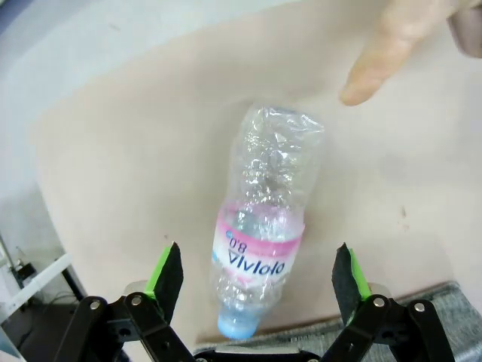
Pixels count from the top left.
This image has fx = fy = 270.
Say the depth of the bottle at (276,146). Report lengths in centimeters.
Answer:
Approximately 14.4 cm.
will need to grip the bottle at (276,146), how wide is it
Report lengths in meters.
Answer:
roughly 0.051 m
